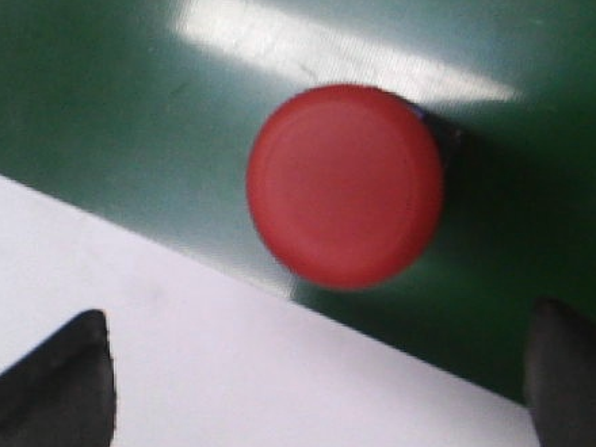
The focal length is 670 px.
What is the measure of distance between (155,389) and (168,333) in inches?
1.04

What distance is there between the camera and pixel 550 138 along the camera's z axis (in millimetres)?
183

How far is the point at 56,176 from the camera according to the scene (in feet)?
0.74

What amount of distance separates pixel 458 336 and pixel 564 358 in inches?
3.90

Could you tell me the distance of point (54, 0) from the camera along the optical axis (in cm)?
21.9

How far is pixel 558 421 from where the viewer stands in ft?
0.34

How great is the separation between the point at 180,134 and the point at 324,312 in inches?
2.83

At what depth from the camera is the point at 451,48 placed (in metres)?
0.19

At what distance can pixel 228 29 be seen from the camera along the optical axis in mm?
204

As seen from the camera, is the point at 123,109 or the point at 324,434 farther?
the point at 324,434

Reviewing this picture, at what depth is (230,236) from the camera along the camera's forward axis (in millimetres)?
212

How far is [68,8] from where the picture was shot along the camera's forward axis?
0.22 metres

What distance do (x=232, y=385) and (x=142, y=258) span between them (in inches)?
2.69

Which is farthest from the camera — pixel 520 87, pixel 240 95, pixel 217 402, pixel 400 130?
pixel 217 402

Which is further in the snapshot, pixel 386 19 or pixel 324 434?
pixel 324 434

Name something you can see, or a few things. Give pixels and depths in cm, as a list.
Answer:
- red cap [344, 184]: 11.2 cm

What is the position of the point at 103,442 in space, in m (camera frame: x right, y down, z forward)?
(-0.031, 0.035, 0.111)

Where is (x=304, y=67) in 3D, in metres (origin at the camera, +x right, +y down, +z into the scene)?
(0.002, -0.047, 0.199)
